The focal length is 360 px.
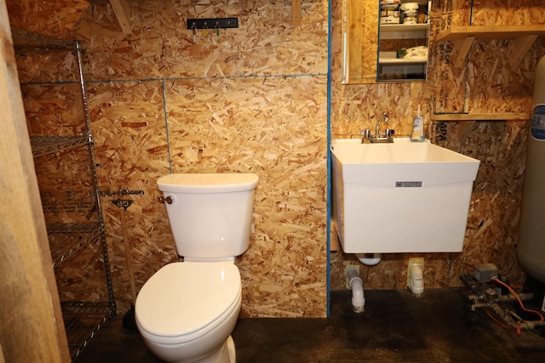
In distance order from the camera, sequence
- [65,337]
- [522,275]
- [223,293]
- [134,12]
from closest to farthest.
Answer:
1. [65,337]
2. [223,293]
3. [134,12]
4. [522,275]

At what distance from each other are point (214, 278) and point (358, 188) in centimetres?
75

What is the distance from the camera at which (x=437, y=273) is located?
2.33 metres

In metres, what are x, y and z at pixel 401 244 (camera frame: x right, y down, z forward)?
(0.60, 0.29, 1.70)

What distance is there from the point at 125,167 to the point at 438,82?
5.94ft

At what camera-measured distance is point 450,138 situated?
2.13 metres

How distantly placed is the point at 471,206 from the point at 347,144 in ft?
2.92

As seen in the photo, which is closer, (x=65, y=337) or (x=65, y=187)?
(x=65, y=337)

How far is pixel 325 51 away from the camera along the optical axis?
1.77m

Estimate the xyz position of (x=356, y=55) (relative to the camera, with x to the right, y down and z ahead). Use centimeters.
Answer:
(47, -71, 206)

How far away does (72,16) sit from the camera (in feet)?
5.95

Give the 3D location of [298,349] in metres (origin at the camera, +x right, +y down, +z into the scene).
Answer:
(0.13, 0.85, 1.84)

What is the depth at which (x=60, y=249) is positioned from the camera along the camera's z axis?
1849mm

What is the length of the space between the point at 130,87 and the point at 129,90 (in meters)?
0.02

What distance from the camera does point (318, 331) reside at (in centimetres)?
197

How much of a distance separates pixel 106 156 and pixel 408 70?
1.75 metres

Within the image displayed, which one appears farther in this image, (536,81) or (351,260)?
(351,260)

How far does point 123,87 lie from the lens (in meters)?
1.87

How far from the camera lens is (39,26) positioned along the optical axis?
183cm

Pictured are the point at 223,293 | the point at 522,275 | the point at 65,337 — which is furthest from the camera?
the point at 522,275

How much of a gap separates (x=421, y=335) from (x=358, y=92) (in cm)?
137

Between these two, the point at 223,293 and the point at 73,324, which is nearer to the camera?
the point at 223,293

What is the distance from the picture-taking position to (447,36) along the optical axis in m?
1.88
